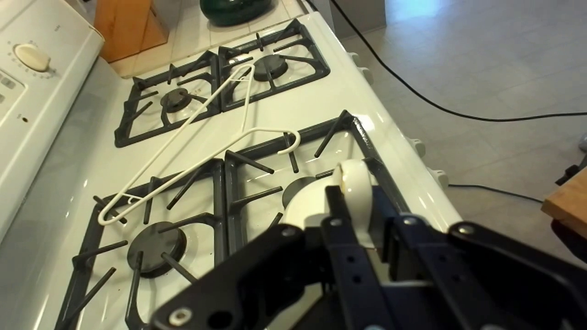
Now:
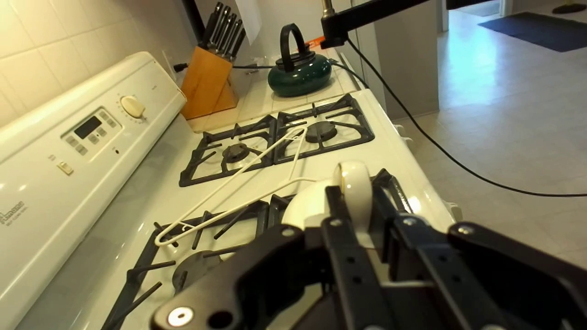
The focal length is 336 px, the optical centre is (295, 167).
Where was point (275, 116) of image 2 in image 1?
[215, 52]
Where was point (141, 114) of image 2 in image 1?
[47, 66]
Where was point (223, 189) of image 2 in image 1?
[169, 148]
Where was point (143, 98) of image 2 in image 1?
[45, 44]
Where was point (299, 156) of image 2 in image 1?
[249, 100]
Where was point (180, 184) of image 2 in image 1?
[117, 144]
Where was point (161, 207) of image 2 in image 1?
[99, 175]
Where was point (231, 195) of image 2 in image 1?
[179, 153]
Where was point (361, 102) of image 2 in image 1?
[311, 29]
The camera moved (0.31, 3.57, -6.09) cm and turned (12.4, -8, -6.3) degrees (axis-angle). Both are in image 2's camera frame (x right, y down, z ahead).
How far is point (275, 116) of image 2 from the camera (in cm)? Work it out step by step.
Match in image 1: (215, 52)
Lens distortion: small
Without the rotation = (215, 52) rotated by (-12.4, 8, 6.3) degrees = (274, 125)
Parallax in y = 125 - 116 = 9 px, too small to triangulate
Depth by eye: about 111.2 cm
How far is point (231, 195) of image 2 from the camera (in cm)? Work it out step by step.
Match in image 1: (179, 153)
Lens distortion: small
Without the rotation = (179, 153) rotated by (-12.4, 8, 6.3) degrees = (227, 216)
Parallax in y = 216 - 195 = 21 px
Pixels from centre = 216 - 167 = 49 px
Depth = (focal length * move down - pixels from centre * move ahead) / parallax = (336 * 3.57 - 49 * (-6.09)) / 21 = (1199.52 - (-298.41)) / 21 = 1497.93 / 21 = 71.3 cm
